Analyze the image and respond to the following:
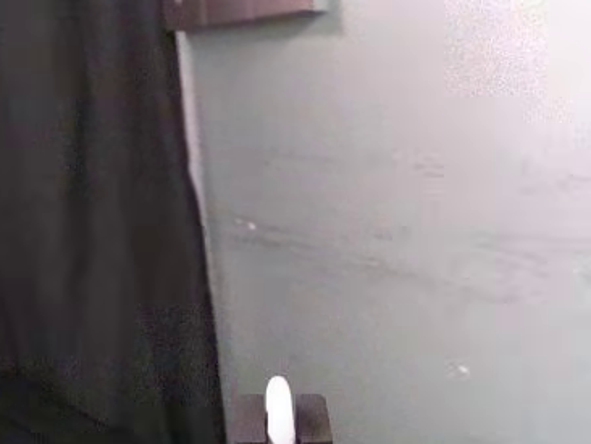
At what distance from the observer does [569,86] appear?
0.648 metres

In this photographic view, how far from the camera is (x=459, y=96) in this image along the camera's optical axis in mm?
715

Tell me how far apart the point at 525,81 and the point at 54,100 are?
2.012 ft

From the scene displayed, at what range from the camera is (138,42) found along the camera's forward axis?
901 millimetres

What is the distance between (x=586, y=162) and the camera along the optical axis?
2.156 ft

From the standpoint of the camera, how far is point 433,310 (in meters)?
0.803

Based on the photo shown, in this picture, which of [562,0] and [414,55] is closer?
[562,0]

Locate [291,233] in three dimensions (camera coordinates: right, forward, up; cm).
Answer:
(-0.7, 90.7, -1.5)

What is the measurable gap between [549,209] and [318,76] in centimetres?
31.8

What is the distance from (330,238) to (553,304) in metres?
0.284

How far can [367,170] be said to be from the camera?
0.810 meters

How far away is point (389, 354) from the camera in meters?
0.856

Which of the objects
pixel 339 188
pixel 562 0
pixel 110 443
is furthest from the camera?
pixel 339 188

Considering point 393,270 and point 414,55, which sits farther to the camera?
point 393,270

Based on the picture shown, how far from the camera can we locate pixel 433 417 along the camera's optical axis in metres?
0.841

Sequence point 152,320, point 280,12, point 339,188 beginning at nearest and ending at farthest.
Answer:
point 280,12
point 339,188
point 152,320

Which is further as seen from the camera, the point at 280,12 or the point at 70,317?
the point at 70,317

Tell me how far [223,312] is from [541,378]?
48.3 cm

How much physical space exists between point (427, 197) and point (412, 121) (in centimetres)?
9.2

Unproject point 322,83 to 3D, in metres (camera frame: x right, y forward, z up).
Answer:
(0.034, 0.817, 0.180)

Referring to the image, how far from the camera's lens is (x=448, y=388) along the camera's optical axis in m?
0.817

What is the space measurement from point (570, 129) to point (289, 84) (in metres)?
0.352

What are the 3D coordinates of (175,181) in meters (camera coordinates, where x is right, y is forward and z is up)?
(-0.183, 0.955, 0.062)
